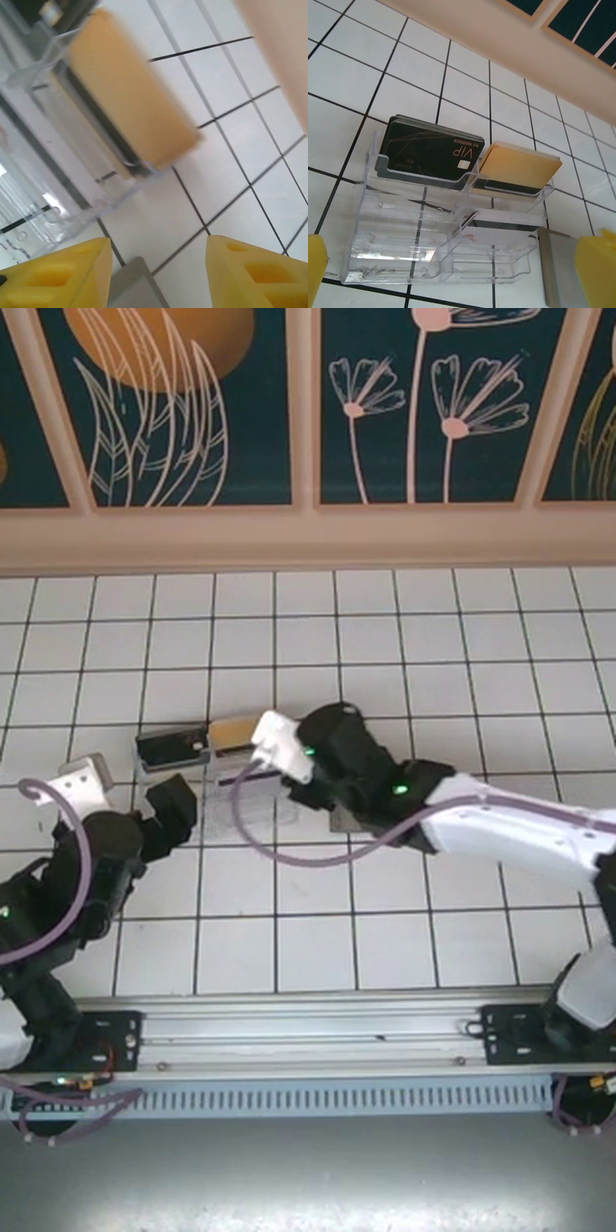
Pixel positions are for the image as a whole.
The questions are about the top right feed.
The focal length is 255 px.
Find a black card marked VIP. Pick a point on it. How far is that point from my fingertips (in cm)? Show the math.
Where the fingertips would meet: pixel (451, 247), depth ≈ 9.4 cm
Black card marked VIP: pixel (430, 151), depth ≈ 21.9 cm
Forward = object depth - fingertip depth = 21.9 - 9.4 = 12.5 cm
Right of the fingertips ≈ -1.6 cm
Down from the fingertips ≈ -3.8 cm
Straight-line distance = sqrt(forward^2 + right^2 + down^2) = sqrt(12.5^2 + (-1.6)^2 + (-3.8)^2) = 13.2 cm
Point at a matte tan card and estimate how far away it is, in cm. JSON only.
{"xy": [519, 168], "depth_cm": 25.2}
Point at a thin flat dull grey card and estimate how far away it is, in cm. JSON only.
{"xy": [561, 272], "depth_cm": 33.1}
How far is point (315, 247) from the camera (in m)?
0.088
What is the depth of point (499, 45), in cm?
57.6
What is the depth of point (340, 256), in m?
0.236
